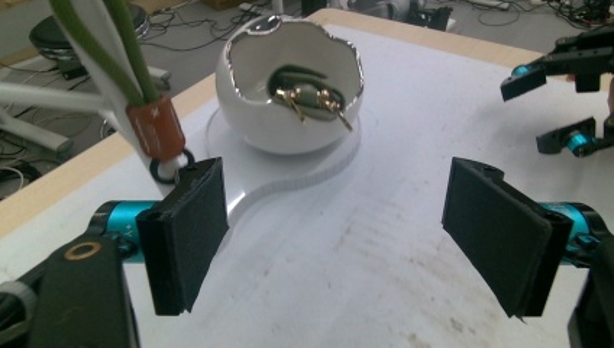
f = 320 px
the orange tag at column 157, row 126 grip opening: 0.02 metres
